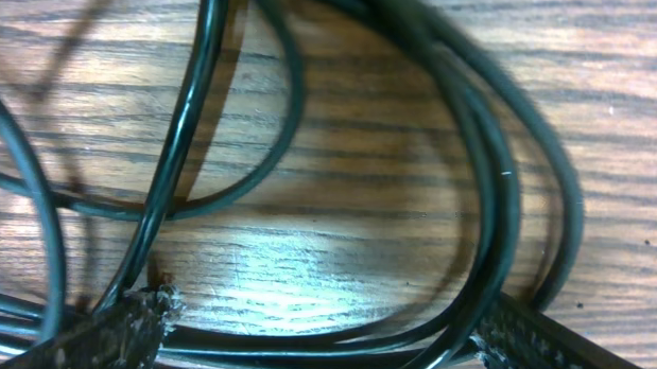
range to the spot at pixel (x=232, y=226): 8.9 cm
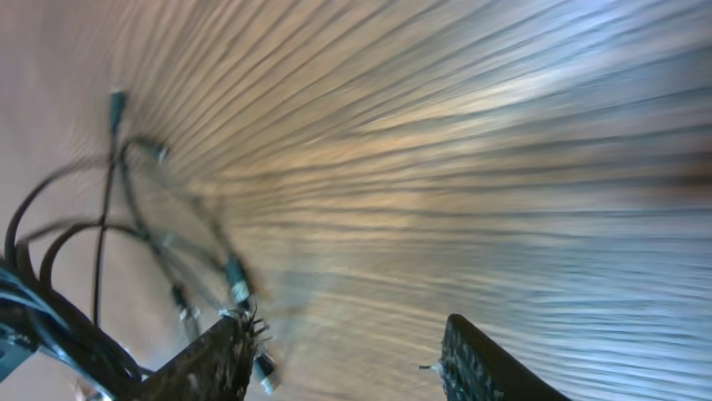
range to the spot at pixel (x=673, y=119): 8.7 cm
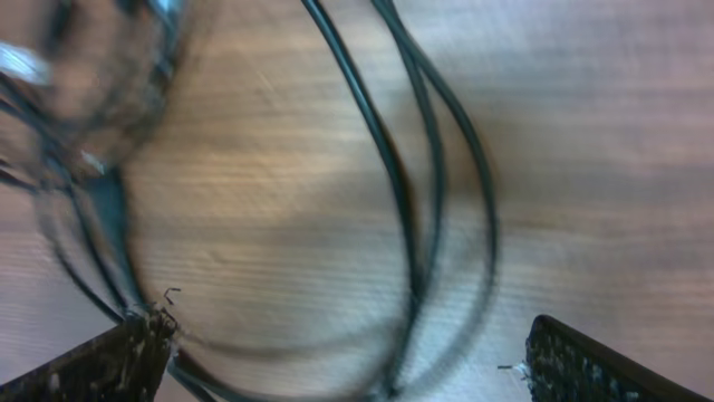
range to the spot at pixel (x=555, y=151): 11.7 cm
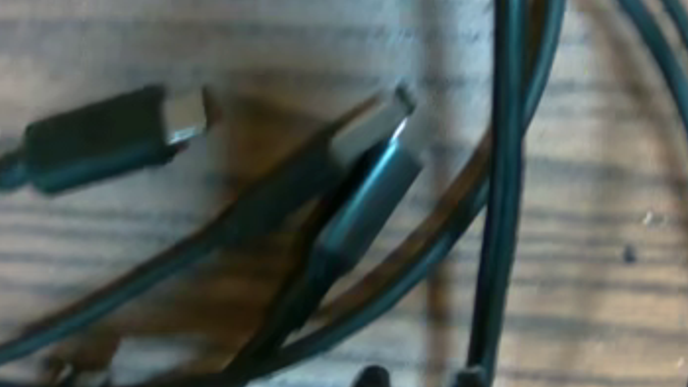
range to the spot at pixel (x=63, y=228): 11.2 cm
